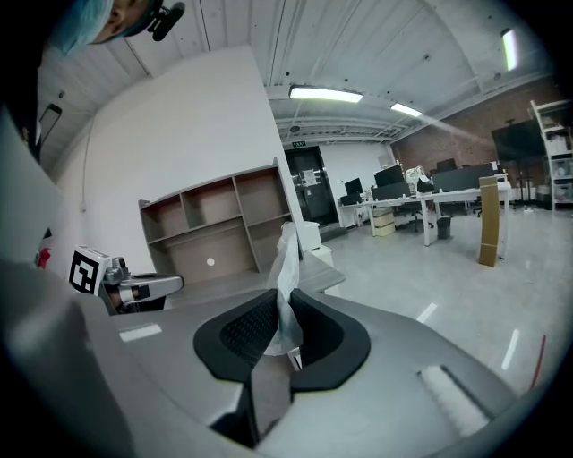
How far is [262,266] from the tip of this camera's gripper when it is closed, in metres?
0.75

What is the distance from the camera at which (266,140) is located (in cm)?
82.8

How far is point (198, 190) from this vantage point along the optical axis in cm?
69.5

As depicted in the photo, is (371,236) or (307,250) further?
(371,236)

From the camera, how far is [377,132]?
3554mm

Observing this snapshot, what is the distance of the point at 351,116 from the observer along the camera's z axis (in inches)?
105.90

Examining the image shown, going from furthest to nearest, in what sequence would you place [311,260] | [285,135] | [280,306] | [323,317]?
[285,135], [311,260], [280,306], [323,317]

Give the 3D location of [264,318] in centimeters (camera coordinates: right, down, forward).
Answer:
(-1.6, 6.7, 8.5)

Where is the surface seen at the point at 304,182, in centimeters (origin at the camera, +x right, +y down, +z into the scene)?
(50.8, -123.9, 379.9)

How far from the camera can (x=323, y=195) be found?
3868 mm

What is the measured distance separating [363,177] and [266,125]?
13.925 ft

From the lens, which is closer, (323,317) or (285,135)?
(323,317)

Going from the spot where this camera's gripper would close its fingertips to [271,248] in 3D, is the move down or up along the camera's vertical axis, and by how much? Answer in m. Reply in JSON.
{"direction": "down", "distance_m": 0.091}

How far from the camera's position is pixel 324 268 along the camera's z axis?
578mm

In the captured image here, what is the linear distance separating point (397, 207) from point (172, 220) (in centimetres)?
376.9

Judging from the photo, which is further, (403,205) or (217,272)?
(403,205)

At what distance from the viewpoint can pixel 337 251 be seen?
2.57m

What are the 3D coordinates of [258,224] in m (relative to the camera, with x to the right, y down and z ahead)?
(-0.181, -0.005, 0.836)

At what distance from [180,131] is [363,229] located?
13.455 ft

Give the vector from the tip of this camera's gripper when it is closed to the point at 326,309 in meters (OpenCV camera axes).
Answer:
(0.031, -0.002, -0.033)

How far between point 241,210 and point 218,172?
0.35 m

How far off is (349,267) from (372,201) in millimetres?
1566

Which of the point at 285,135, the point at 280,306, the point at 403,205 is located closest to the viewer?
the point at 280,306

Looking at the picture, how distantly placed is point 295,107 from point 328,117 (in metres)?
0.84

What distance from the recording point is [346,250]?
8.089 ft

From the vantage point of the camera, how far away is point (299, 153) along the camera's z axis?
3728 millimetres

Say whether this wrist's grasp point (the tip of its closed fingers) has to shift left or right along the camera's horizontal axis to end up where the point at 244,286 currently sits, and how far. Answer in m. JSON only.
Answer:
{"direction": "left", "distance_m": 0.195}
